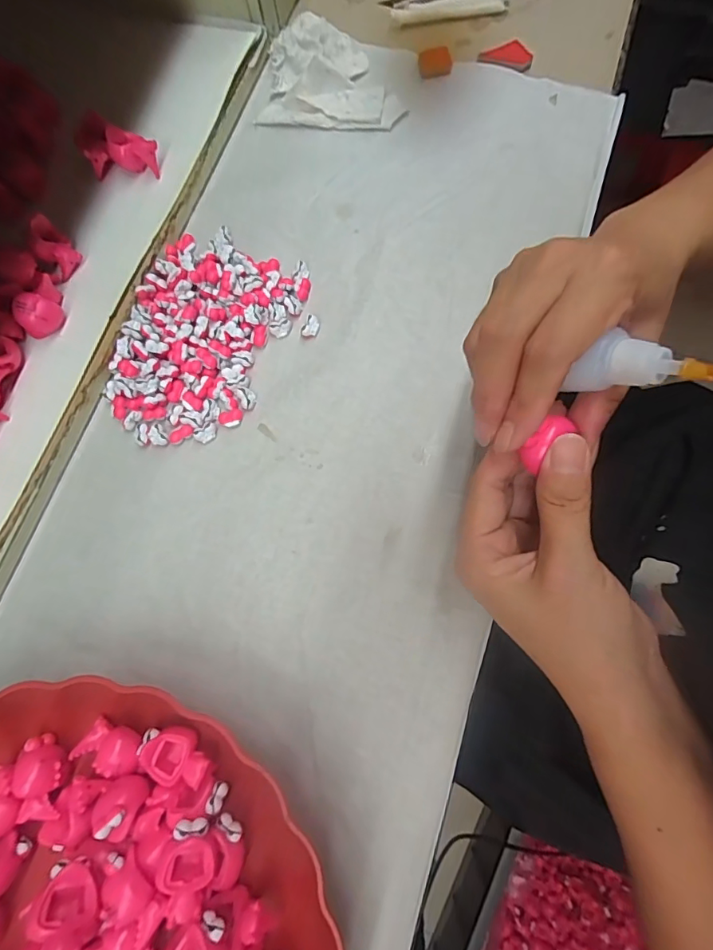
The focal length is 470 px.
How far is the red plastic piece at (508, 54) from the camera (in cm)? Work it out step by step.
Opposite edges: (479, 53), (531, 67)
Physical span ≈ 3.9 cm
Span in pixels = √((531 − 479)² + (67 − 53)²) = 54 px
Depth = focal length × physical span / span in pixels = 470 × 3.9 / 54 = 33.9 cm
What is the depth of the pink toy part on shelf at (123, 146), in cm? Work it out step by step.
Opposite edges: (76, 137), (160, 175)
Physical span ≈ 6.2 cm
Span in pixels = √((160 − 76)² + (175 − 137)²) = 92 px
Depth = focal length × physical span / span in pixels = 470 × 6.2 / 92 = 31.7 cm
